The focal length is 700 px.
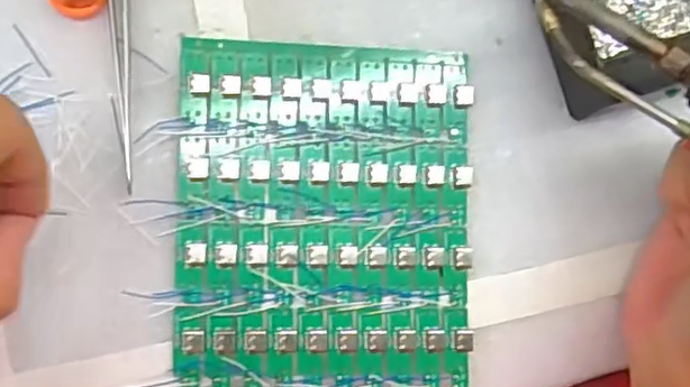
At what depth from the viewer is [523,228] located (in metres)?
0.288

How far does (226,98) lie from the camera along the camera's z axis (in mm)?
271

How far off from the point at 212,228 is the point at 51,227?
0.194ft

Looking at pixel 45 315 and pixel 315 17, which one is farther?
pixel 315 17

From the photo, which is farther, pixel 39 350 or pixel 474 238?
pixel 474 238

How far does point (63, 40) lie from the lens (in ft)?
0.871

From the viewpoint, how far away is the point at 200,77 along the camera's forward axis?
0.269 metres

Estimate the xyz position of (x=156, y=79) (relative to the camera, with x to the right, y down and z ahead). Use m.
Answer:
(-0.073, -0.044, 0.270)

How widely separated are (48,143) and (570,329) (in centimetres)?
22.1

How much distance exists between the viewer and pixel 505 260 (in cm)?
28.6

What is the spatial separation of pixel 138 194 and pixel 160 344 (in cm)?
5.7

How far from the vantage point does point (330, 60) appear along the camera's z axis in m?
0.281

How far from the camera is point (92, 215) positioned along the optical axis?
0.260 meters

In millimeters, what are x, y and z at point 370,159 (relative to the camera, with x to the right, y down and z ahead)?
(10, -13, 279)

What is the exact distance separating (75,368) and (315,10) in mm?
167

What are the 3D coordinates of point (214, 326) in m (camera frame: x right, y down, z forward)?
(-0.050, 0.051, 0.261)

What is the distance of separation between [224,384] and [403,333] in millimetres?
72

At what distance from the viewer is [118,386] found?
0.833ft

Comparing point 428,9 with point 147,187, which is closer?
point 147,187

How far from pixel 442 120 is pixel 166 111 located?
0.109 metres

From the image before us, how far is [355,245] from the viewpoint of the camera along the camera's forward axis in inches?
10.79
